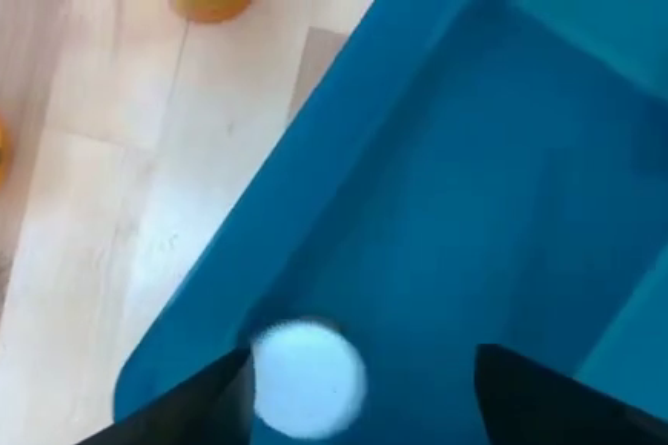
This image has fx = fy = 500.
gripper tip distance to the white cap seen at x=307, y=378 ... 0.5 in
